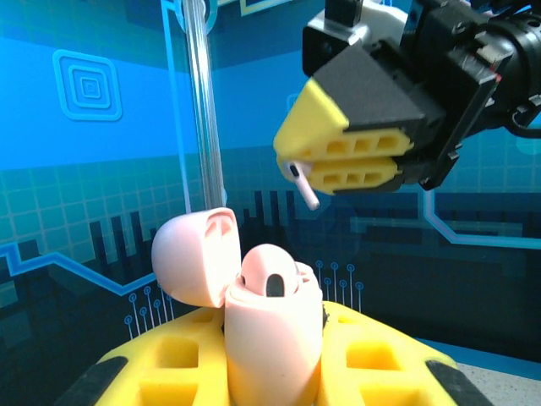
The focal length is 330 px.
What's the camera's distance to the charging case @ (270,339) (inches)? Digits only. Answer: 2.5
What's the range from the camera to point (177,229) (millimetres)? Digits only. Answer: 80
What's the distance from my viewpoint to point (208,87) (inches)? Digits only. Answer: 31.5
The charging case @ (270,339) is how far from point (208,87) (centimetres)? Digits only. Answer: 81.4
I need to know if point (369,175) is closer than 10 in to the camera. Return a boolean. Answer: True
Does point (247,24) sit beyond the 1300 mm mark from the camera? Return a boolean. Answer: False
